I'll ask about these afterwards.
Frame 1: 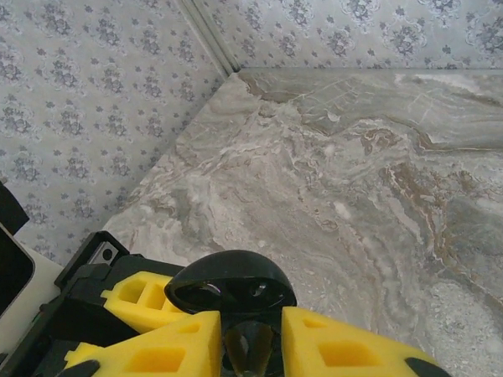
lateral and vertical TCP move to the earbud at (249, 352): 0.0 inches left, 0.3 inches down
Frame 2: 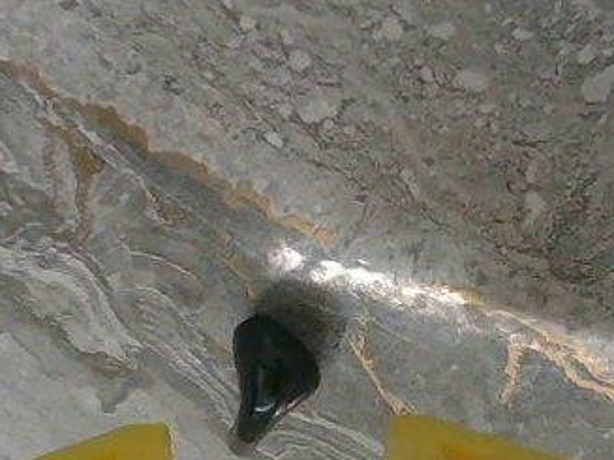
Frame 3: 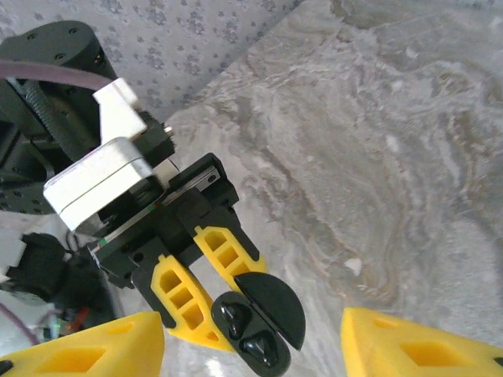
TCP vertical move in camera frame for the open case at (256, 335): down
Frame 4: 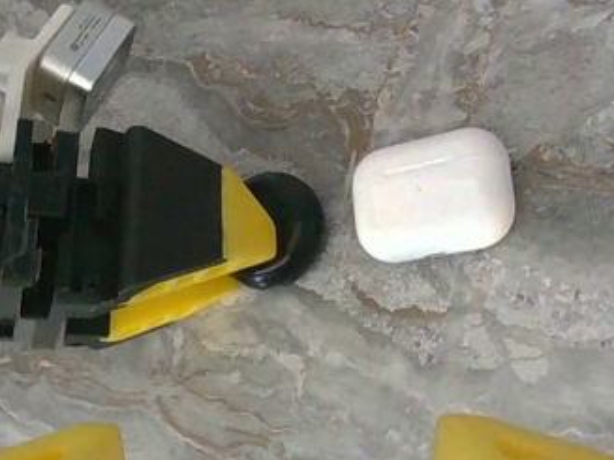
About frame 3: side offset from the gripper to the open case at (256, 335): 0.1 inches right
